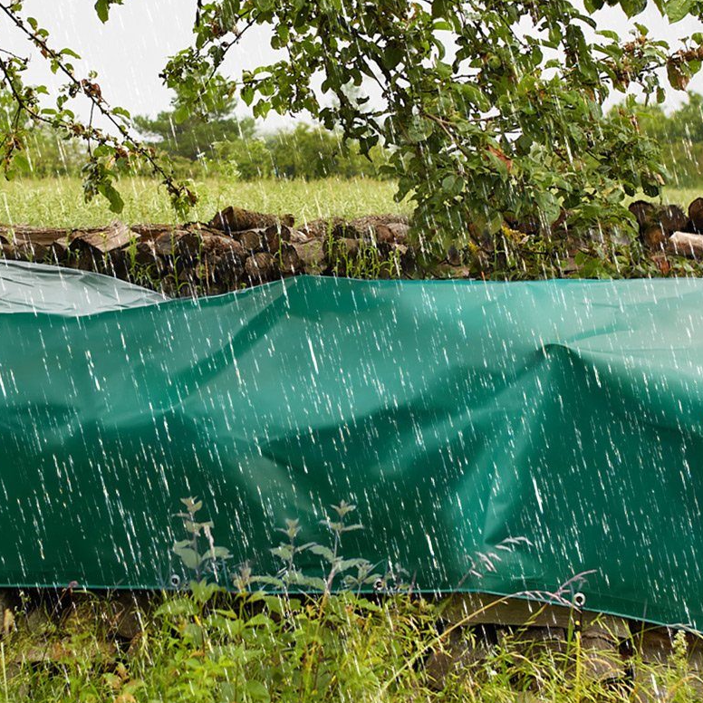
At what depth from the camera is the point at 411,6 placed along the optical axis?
5293 millimetres

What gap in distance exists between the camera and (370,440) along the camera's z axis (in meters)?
4.38

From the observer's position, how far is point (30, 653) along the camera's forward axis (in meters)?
4.77

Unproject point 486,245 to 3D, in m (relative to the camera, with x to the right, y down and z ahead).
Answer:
(0.62, -0.49, 5.78)

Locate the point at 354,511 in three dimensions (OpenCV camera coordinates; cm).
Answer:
(1, 55, 440)

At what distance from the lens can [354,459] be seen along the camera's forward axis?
14.4 ft

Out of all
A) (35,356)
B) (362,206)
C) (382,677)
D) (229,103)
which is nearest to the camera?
(382,677)

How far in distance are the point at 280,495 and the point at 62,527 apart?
2.77 ft

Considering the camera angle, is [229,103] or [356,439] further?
[229,103]

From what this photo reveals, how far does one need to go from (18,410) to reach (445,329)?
1610 mm

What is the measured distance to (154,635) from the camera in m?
4.68

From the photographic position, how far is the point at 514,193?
4756 millimetres

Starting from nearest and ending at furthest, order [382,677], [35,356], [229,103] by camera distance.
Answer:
[382,677] → [35,356] → [229,103]

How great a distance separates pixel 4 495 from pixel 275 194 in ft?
38.9

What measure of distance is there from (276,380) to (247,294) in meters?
0.44

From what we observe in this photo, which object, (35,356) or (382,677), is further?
(35,356)

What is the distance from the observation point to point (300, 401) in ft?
14.7

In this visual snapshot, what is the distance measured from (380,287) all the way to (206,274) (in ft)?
11.1

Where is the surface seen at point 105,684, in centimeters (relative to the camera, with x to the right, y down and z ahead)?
(-86, 116, 449)

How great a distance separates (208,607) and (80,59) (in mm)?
3450

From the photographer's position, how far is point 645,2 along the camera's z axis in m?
4.78

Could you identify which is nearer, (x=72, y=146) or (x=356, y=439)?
(x=356, y=439)

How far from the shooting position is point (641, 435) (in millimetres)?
4297
